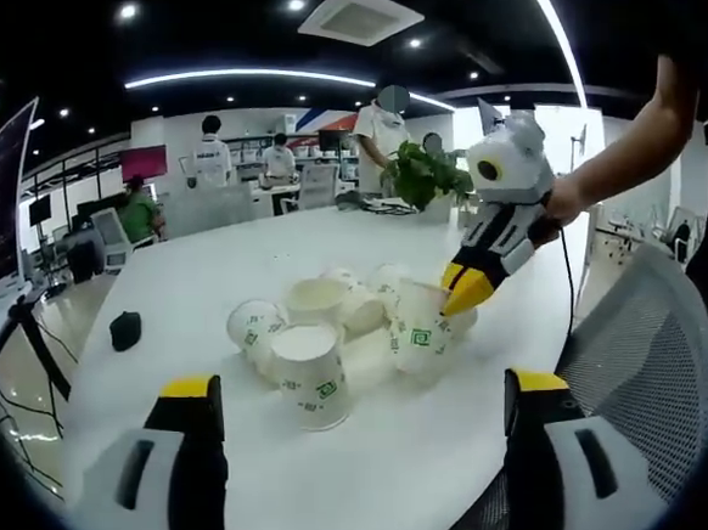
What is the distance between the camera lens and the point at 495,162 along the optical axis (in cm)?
18.9

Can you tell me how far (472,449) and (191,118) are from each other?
5.642 meters

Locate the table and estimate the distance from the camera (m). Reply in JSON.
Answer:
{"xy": [212, 251], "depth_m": 0.722}

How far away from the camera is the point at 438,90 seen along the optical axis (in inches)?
181.30

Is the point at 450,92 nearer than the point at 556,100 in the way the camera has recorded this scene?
No

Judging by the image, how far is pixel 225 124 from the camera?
162.80 inches

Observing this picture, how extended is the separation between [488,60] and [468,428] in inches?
201.76

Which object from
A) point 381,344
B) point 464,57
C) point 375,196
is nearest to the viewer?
point 381,344

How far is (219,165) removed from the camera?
2053mm

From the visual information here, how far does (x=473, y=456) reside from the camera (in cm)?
15.4

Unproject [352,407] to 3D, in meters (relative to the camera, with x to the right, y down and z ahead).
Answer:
(-0.003, 0.140, 0.224)

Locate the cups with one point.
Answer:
(332,319)

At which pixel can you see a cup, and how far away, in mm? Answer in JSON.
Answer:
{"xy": [423, 343], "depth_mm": 217}

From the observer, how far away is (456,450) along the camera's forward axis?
165mm

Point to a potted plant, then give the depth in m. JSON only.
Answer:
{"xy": [423, 179], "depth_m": 0.816}

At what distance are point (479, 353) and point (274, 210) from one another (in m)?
2.959

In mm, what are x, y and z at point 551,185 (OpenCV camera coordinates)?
(190, -75, 184)

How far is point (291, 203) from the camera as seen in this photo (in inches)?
102.60

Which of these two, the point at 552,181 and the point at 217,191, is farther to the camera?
the point at 217,191

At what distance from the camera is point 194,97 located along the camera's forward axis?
130.07 inches

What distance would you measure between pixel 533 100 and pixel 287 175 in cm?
541.2
